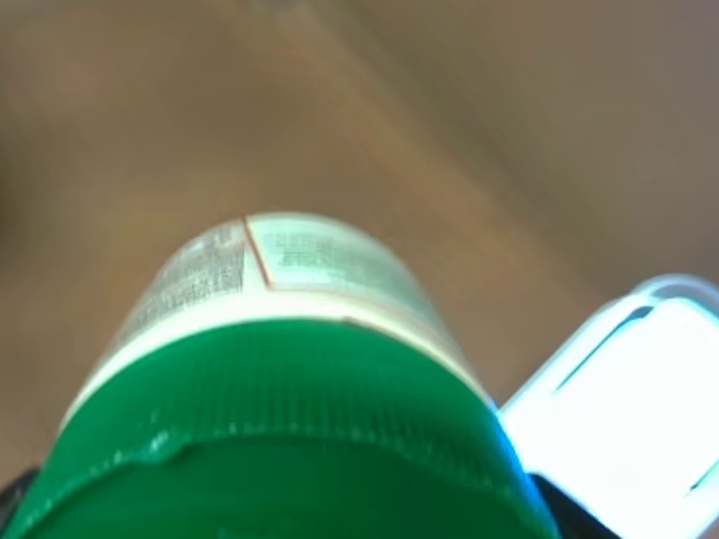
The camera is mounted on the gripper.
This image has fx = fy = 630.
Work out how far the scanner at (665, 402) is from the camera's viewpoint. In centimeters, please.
Approx. 29.8 centimeters.
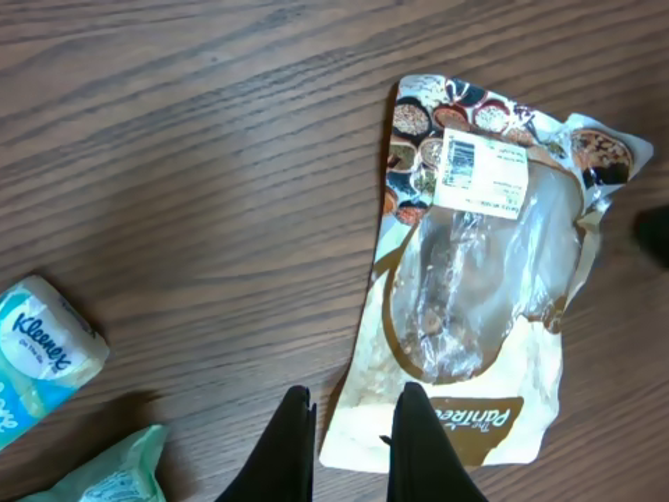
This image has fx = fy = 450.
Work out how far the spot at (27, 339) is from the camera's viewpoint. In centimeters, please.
Approx. 19.1 centimeters.
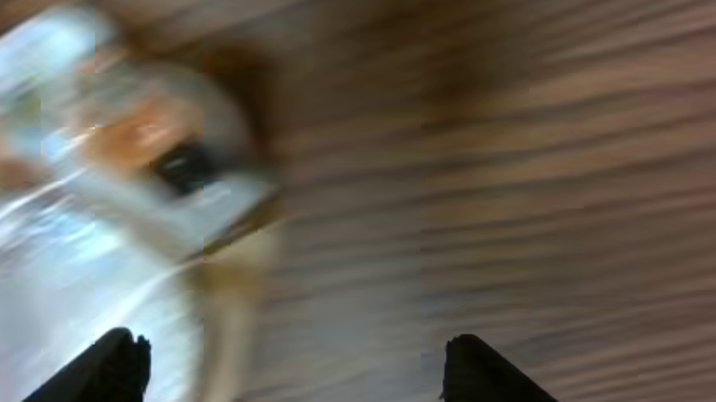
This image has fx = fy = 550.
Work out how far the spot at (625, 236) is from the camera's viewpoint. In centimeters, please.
Approx. 14.1 centimeters.
